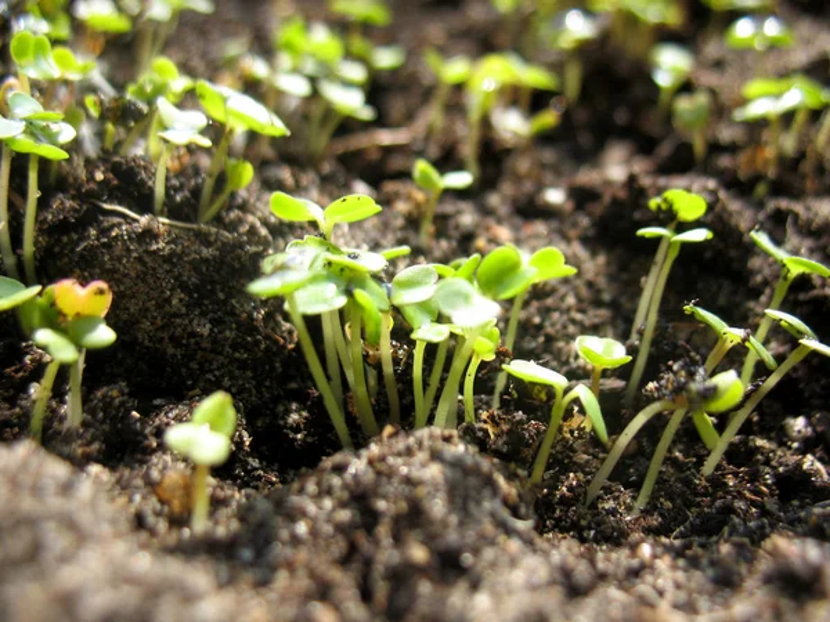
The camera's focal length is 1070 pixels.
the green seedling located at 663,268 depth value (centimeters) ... 21.3
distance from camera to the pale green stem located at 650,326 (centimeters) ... 21.4
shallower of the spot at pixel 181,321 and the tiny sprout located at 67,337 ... tiny sprout located at 67,337
